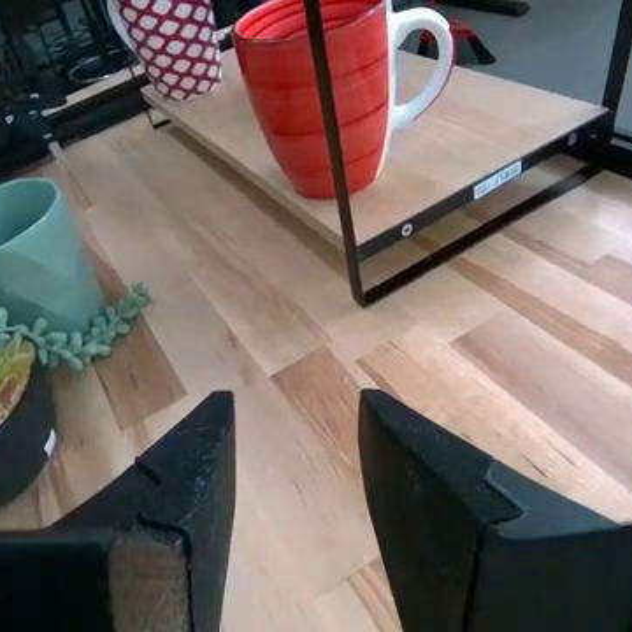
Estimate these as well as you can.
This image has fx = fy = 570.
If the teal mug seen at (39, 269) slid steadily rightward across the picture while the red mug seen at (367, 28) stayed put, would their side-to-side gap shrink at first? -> yes
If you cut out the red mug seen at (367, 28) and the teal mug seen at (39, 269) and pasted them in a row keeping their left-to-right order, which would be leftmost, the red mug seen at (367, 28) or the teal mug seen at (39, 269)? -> the teal mug
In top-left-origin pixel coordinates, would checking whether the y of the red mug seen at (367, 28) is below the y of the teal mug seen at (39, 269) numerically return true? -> yes
